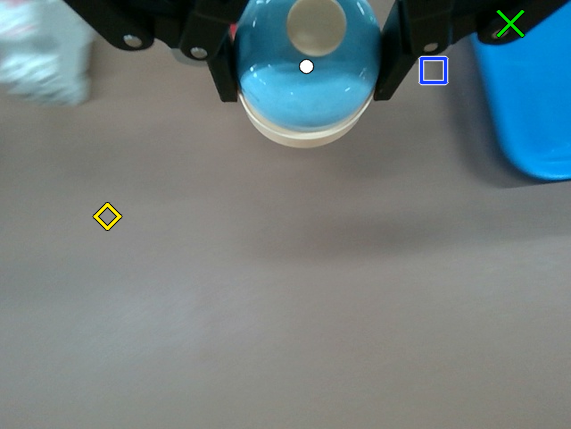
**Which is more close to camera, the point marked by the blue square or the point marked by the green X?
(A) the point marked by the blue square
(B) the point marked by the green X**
(B)

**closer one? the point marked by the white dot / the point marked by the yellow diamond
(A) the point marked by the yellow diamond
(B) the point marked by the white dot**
(B)

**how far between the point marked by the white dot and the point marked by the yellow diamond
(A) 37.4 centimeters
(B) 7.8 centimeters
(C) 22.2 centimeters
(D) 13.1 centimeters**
(C)

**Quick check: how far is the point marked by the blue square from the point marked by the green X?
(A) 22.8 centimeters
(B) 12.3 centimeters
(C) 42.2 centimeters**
(A)

